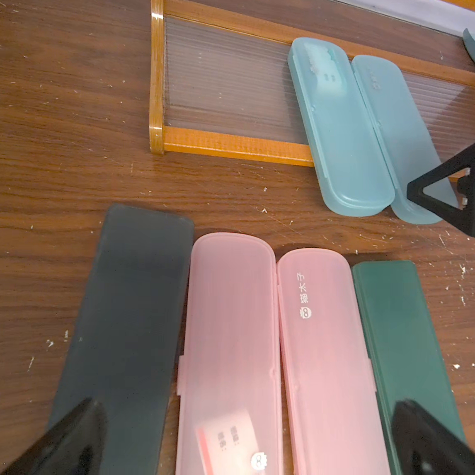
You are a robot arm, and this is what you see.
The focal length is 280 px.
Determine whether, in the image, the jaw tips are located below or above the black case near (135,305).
The jaw tips appear below the black case near (135,305) in the image.

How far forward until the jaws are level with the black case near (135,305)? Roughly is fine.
I'd say 0.10 meters.

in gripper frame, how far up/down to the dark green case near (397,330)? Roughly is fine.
You'd move 0.09 meters down.

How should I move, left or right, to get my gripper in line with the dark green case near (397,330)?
I'm going with right.

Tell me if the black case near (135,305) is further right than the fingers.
no

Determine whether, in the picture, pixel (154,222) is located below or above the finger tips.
Pixel (154,222) appears above the finger tips in the picture.

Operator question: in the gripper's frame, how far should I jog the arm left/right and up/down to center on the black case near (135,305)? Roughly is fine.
Move 0.09 meters left and 0.04 meters down.

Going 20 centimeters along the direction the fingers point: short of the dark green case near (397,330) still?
no

